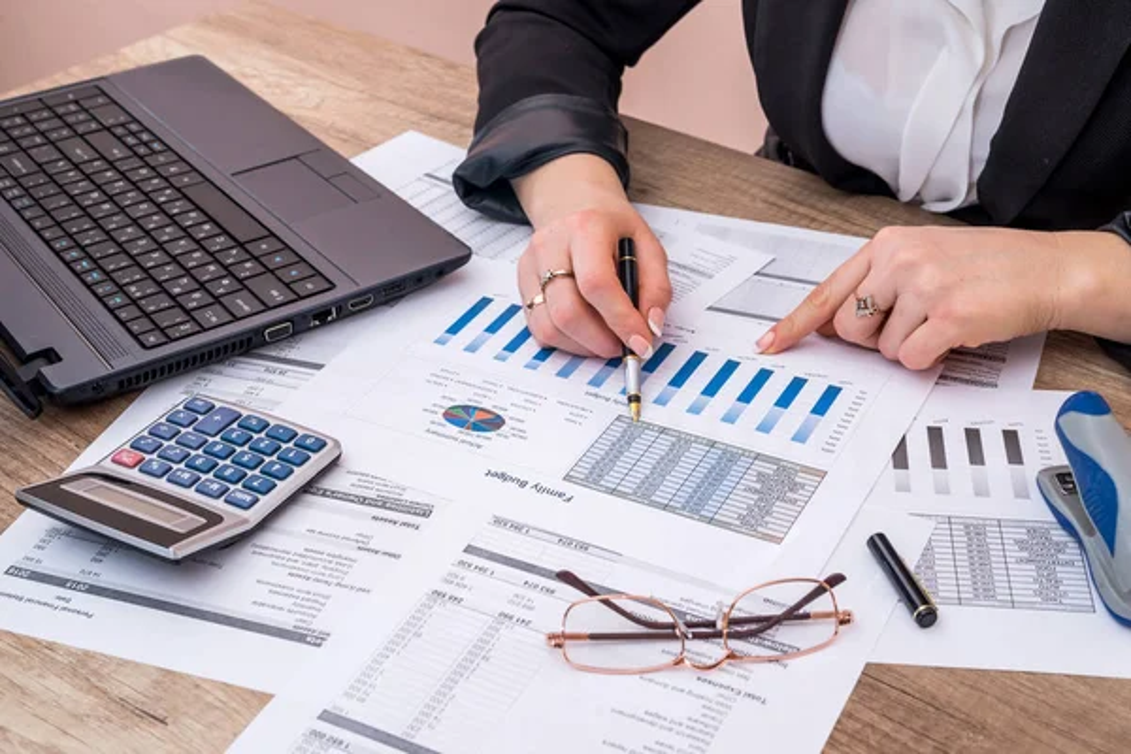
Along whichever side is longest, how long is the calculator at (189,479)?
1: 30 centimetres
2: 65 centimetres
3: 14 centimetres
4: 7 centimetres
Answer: 3: 14 centimetres
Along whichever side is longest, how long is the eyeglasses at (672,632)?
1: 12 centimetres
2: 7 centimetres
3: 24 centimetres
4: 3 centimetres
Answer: 1: 12 centimetres
